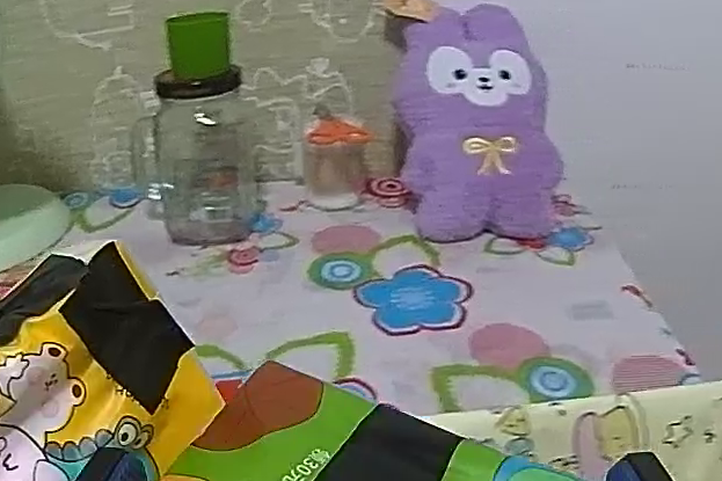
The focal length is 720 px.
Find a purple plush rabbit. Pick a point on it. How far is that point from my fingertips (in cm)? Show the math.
Where the fingertips would meet: at (381, 471), depth ≈ 12.9 cm
Purple plush rabbit: at (481, 167), depth ≈ 57.0 cm
Forward = object depth − fingertip depth = 57.0 − 12.9 = 44.1 cm
Right of the fingertips ≈ 8.4 cm
Down from the fingertips ≈ -12.3 cm
Total distance = √(forward² + right² + down²) = √(44.1² + 8.4² + (-12.3)²) = 46.5 cm
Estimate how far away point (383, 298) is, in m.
0.515
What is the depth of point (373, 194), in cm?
67.8
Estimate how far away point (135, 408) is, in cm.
12.9
